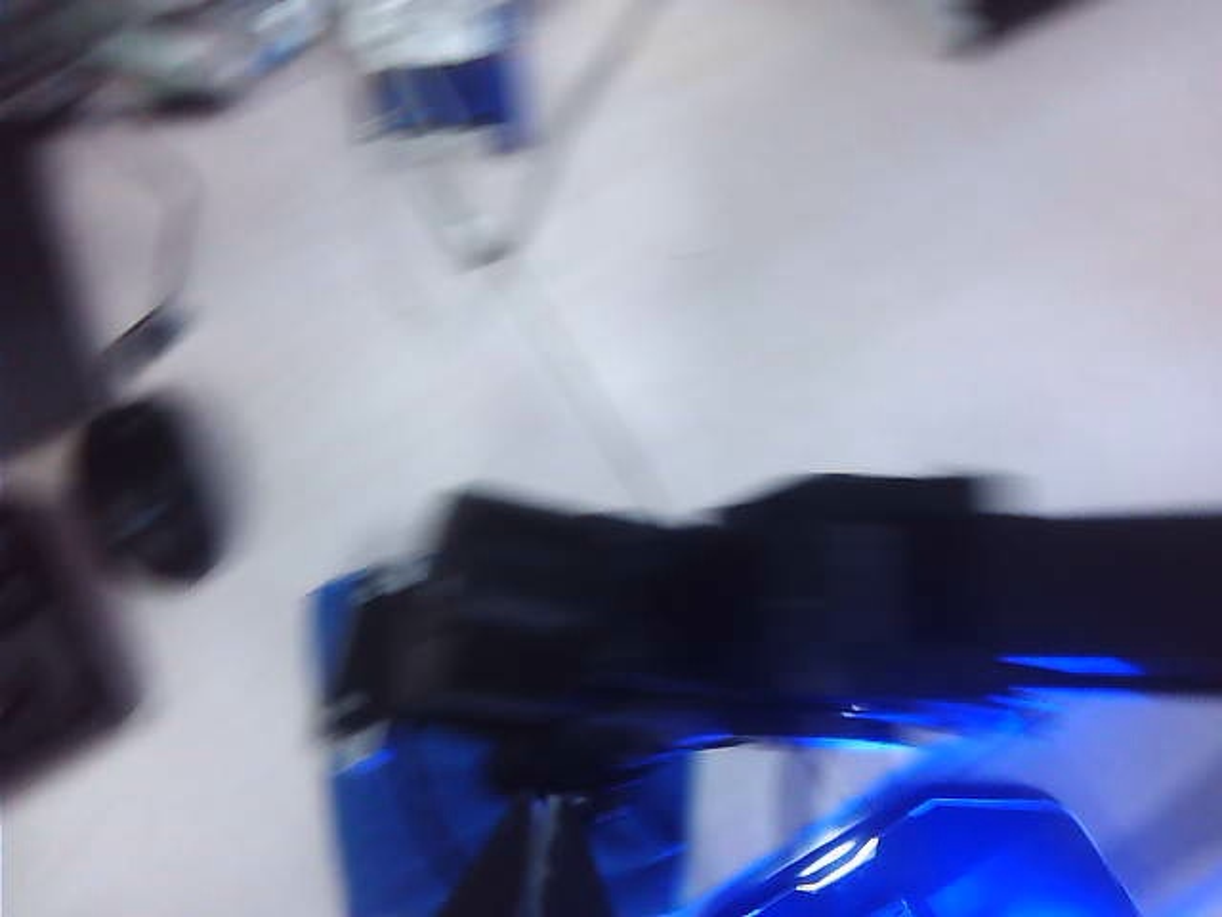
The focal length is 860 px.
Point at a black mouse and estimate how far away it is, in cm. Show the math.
Position in the image: (153, 488)
Edge pixels: (109, 412), (189, 581)
Size in the image = √((189 - 109)² + (581 - 412)²) = 187 px
True size ≈ 10.1 cm
Distance from the camera = focal length · true size / size in the image = 860 · 10.1 / 187 = 46.4 cm
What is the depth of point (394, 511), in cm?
46.4
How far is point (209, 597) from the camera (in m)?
0.450
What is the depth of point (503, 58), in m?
0.534
